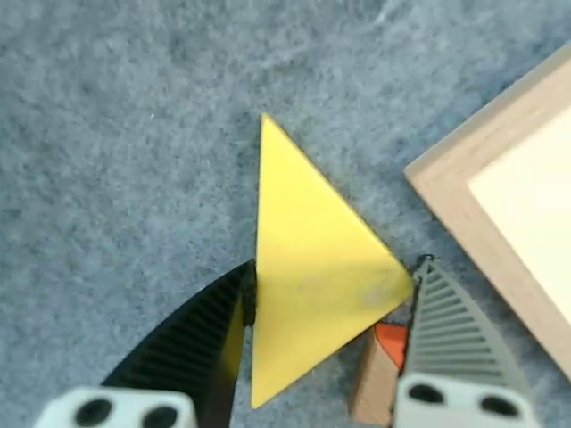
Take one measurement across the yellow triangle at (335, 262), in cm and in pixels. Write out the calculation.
Actual size ≈ 4.1 cm
Edges: (256, 260), (401, 265)
Size in pixels = √((401 - 256)² + (265 - 260)²) = 145 px
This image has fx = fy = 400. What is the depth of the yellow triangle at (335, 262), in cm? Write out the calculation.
Depth = focal length · actual size / size in pixels = 400 · 4.1 / 145 = 11.3 cm
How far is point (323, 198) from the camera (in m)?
0.109
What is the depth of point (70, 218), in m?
0.121
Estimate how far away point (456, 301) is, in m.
0.100
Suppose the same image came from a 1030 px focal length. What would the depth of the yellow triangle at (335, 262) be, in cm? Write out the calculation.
Depth = focal length · actual size / size in pixels = 1030 · 4.1 / 145 = 29.1 cm
